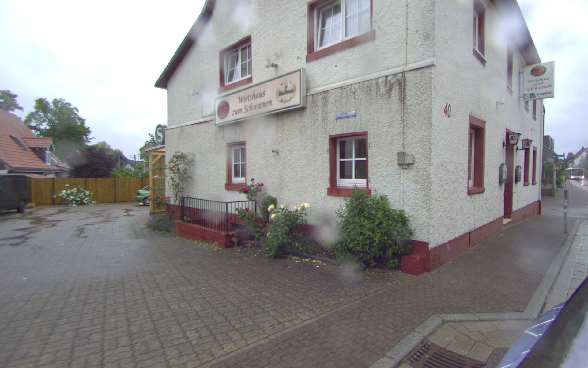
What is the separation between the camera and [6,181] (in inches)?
612

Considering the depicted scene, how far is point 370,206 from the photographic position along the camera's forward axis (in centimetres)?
541

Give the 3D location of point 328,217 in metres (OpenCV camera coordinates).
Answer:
(0.79, 0.73, 6.30)

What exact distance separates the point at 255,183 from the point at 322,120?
8.06 feet

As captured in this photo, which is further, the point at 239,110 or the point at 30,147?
the point at 30,147

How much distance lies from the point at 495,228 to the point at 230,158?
7381 millimetres

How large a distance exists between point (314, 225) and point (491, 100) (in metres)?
5.20

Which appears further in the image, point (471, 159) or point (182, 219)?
point (182, 219)

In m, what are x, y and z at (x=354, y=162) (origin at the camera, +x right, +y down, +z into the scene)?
(1.27, -0.34, 5.98)

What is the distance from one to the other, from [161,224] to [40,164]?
24.5 meters

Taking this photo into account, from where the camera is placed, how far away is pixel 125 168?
3818 cm

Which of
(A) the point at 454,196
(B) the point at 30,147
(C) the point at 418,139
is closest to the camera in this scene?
(C) the point at 418,139

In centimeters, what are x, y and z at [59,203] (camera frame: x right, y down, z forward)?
(-1643, 156, 2164)

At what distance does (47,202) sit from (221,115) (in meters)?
19.9

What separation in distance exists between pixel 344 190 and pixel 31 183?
23.9 m

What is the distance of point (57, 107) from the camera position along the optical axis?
60360 millimetres

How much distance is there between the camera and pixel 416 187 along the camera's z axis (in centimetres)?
502

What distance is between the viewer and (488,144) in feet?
23.7

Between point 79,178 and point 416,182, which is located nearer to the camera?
point 416,182

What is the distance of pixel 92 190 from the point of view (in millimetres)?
22652

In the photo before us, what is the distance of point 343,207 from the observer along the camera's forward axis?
6031 mm

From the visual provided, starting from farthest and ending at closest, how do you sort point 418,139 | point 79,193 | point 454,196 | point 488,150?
point 79,193, point 488,150, point 454,196, point 418,139

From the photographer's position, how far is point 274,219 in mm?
6263
